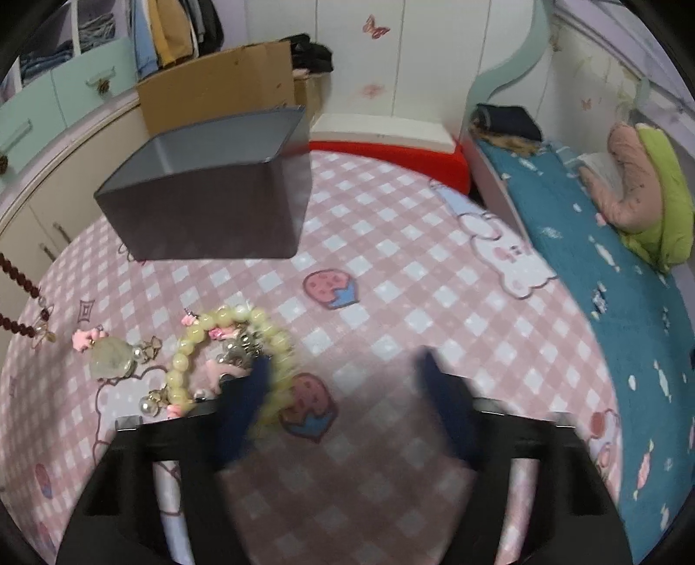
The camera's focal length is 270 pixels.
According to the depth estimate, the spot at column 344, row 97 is 1138 mm from the camera.
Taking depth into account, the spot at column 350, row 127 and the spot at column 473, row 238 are 1131 mm apart.
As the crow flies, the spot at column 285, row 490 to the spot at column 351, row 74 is 1492 mm.
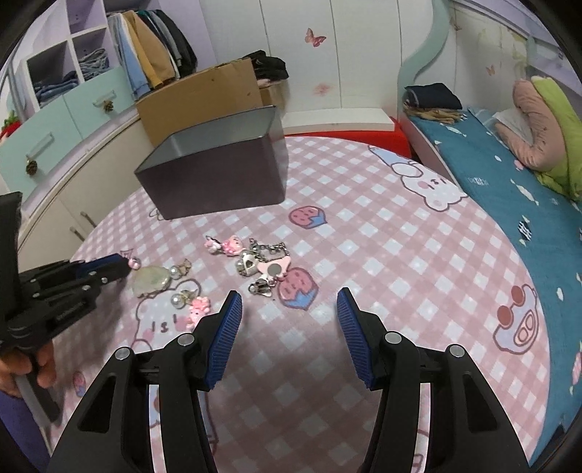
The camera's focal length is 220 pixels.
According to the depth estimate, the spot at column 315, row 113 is 1235 mm from the camera.
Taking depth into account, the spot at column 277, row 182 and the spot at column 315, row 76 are 1357 mm apart.
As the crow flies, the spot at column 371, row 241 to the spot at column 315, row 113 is 1346 mm.
